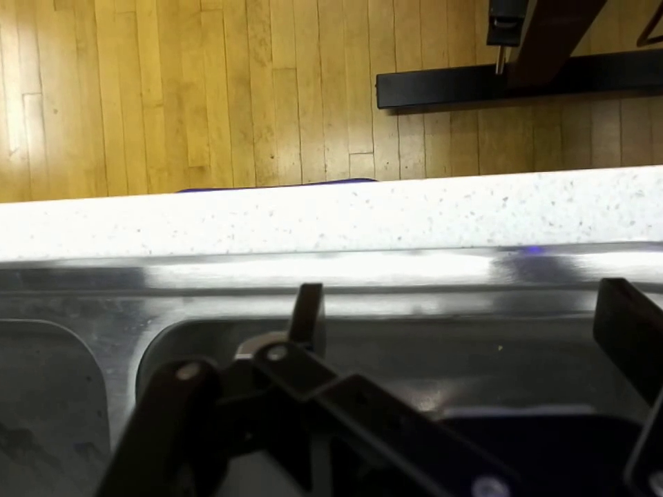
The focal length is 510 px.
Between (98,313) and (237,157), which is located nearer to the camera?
(98,313)

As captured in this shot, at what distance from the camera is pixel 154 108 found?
1.192m

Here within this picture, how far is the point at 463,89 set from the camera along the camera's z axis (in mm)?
1010

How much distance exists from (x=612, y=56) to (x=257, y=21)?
0.739m

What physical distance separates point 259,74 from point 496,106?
0.523m

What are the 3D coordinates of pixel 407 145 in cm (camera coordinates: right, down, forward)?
(16.5, -22.4, 108.9)

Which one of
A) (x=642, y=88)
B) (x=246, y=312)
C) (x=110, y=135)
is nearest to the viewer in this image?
(x=246, y=312)

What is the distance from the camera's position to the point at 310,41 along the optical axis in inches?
43.75

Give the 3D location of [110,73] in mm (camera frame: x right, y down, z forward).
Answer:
(-507, -403, 1204)

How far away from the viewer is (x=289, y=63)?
1124 mm

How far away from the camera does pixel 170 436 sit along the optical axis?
92mm

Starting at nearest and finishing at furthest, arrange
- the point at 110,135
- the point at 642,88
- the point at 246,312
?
the point at 246,312, the point at 642,88, the point at 110,135

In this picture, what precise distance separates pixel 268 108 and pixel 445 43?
405mm

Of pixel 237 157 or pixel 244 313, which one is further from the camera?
pixel 237 157

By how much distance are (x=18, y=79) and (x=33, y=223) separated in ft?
3.775

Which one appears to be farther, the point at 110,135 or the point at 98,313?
the point at 110,135

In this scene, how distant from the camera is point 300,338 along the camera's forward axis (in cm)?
12.7

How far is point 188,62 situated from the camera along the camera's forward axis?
1167mm

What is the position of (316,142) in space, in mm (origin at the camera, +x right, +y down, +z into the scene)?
(-32, -235, 1127)

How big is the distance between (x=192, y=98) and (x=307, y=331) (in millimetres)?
1147

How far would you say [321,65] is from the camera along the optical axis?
1.110 m

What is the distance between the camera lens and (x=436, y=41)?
105.4 centimetres

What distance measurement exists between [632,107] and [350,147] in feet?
1.942
